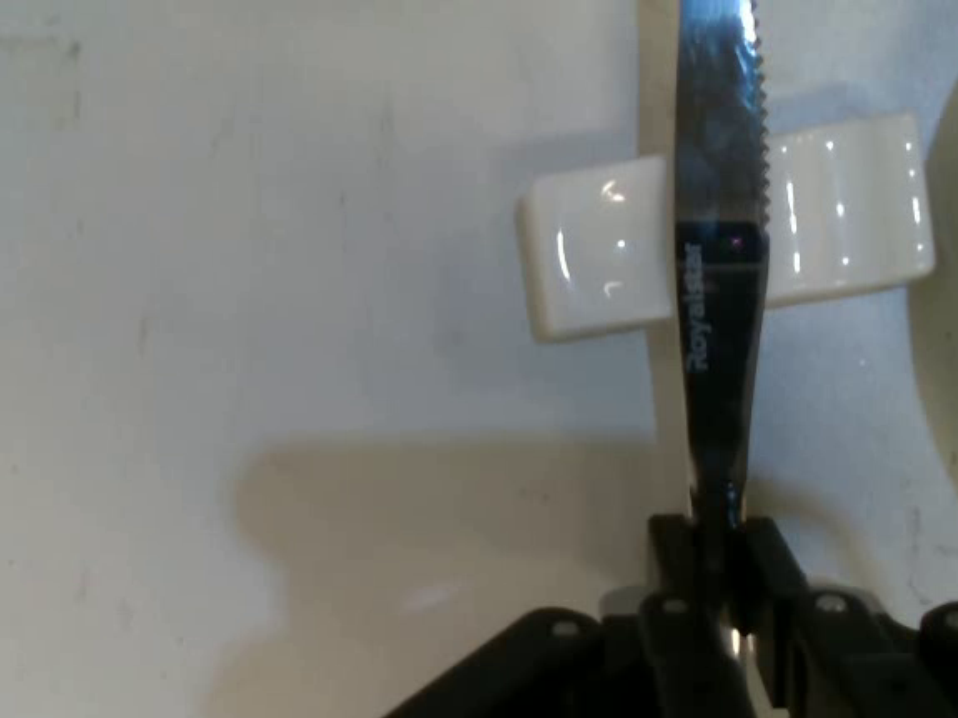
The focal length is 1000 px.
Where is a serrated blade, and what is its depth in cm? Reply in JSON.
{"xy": [720, 159], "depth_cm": 16.4}
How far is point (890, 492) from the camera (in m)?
0.208
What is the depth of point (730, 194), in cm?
16.5
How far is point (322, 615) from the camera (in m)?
0.218
